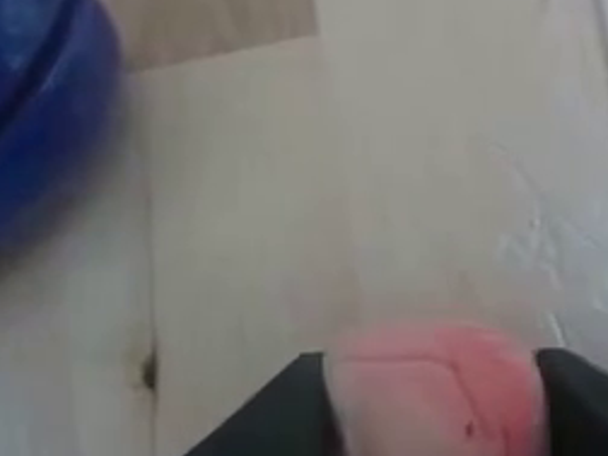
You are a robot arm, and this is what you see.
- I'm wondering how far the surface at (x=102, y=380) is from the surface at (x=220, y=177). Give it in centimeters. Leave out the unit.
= 3.5
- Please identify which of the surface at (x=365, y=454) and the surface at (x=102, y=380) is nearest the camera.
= surface at (x=365, y=454)
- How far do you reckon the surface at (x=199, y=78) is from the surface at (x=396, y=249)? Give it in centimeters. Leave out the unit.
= 4.1
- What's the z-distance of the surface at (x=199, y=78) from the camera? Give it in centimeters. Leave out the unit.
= 12.4
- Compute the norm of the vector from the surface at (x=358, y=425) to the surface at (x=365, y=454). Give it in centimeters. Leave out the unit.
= 0.3
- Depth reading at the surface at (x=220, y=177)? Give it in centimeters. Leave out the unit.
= 12.1
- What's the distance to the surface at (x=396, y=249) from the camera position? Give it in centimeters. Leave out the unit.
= 11.4
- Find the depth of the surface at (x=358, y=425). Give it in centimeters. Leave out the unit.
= 9.2
